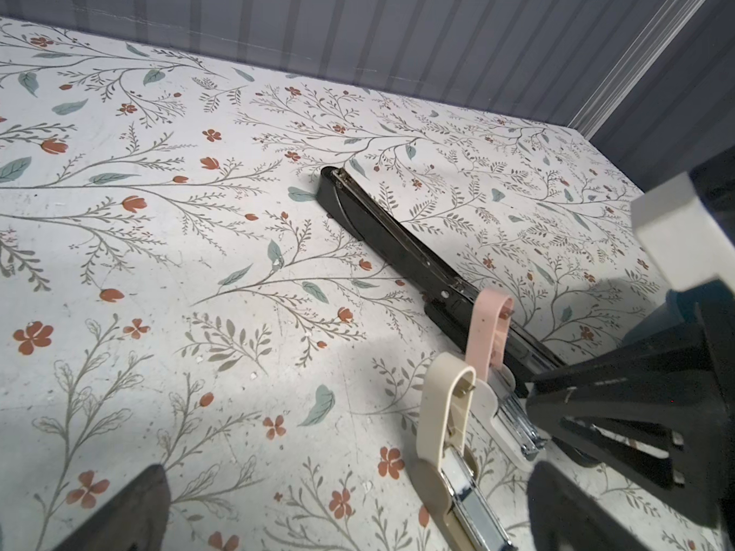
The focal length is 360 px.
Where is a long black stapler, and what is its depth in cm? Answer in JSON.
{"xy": [389, 238], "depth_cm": 28.8}
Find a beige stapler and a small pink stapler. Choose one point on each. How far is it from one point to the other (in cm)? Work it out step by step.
Beige stapler: at (451, 457), depth ≈ 19.7 cm
Small pink stapler: at (493, 333), depth ≈ 21.3 cm
Difference across the image ≈ 6.7 cm
Depth difference = 21.3 - 19.7 = 1.6 cm
Distance = √(difference across the image² + depth difference²) = √(6.7² + 1.6²) = 6.9 cm
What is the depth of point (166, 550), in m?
0.153
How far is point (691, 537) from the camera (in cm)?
24.2
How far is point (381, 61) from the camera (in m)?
0.542
